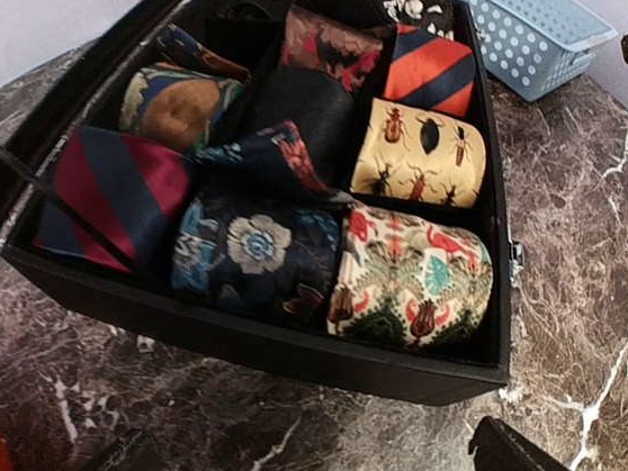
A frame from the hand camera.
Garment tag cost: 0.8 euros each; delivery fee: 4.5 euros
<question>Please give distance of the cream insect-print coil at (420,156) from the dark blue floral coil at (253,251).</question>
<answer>Approximately 10.5 centimeters</answer>
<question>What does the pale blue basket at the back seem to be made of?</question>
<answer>Molded plastic</answer>
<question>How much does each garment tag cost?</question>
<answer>Each garment tag costs 0.8 euros.</answer>
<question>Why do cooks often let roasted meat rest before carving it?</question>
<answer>Resting helps the meat hold on to its juices when it is cut.</answer>
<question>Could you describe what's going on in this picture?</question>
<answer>An open black case holds a collection of rolled-up patterned fabric pieces that look like neckties, in stripes, florals and other prints. It sits on a dark brown marbled surface with pale veins. A light blue plastic basket stands behind it.</answer>
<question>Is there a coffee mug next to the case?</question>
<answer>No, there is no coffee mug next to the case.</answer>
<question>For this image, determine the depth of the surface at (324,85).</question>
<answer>Approximately 20.9 centimeters</answer>
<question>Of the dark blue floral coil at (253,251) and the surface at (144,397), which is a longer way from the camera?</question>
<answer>The surface at (144,397)</answer>
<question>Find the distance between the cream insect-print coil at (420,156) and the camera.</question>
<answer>Approximately 19.8 centimeters</answer>
